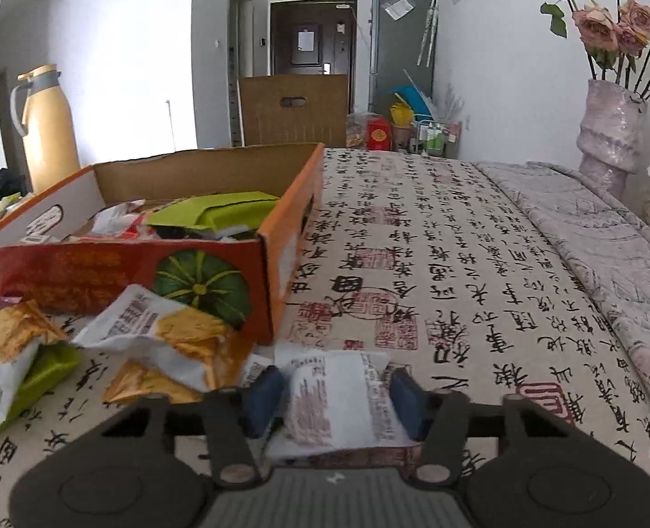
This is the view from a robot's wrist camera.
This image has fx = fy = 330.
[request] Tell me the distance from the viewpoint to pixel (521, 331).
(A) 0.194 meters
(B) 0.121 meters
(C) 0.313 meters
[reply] A
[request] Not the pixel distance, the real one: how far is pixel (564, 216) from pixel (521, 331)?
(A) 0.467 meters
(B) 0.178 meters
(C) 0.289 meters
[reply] C
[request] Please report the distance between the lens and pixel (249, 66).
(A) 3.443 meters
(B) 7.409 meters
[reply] A
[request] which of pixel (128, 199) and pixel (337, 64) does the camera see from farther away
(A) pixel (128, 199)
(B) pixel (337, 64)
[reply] B
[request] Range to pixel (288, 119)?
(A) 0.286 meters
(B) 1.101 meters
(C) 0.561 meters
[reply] B
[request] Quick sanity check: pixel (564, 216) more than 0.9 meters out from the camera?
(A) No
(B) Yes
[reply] A
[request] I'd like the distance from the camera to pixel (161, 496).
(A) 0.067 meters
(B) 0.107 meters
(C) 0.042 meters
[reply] C
